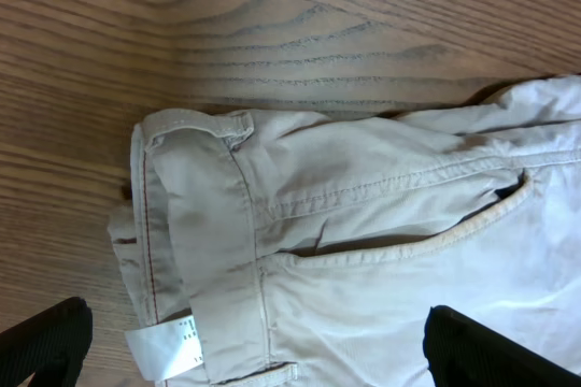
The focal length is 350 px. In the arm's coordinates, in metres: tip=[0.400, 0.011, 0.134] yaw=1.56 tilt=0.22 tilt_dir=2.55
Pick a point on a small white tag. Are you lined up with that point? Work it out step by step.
Small white tag: pixel (165, 345)
Spot straight below the gripper: (235, 201)
Gap right in the image ≈ -0.043 m
Gap up in the image ≈ -0.084 m
Image right, in the arm's axes = (cos(yaw), sin(yaw)) = (cos(1.56), sin(1.56)) = (0.011, 1.000)
Image up, in the arm's axes = (-sin(yaw), cos(yaw)) = (-1.000, 0.011)
Move = gap right × image right + gap up × image up = -0.043 × (0.011, 1.000) + (-0.084) × (-1.000, 0.011) = (0.084, -0.044) m
New position = tip + move = (0.400, 0.011) + (0.084, -0.044) = (0.484, -0.033) m
Distance to move = √(0.084² + (-0.044)²) = 0.095 m
Lined up (within 0.02 m)? 0.095 ≥ 0.02, so no
